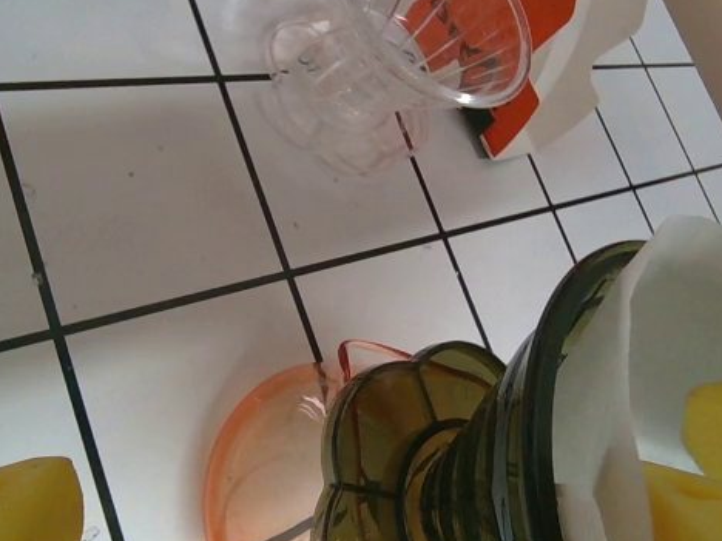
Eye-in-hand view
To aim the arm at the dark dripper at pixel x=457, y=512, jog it 27 millimeters right and 36 millimeters down.
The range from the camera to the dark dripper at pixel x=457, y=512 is 135 millimeters.
